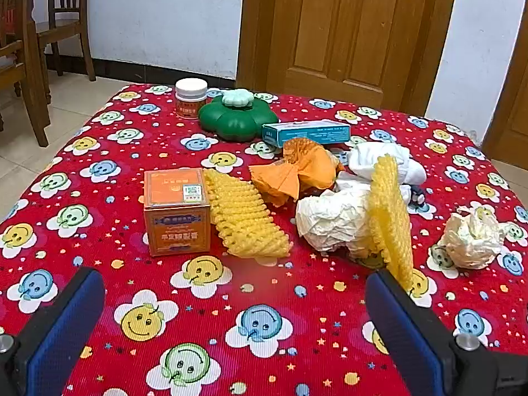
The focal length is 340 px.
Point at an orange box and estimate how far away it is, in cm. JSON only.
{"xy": [177, 203], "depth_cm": 22.1}
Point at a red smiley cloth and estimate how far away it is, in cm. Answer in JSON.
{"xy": [242, 392], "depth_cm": 16.3}
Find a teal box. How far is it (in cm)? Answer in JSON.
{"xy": [323, 132], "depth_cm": 36.1}
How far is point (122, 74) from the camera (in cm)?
201.6
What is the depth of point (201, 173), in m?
0.249
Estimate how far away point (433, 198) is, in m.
0.325
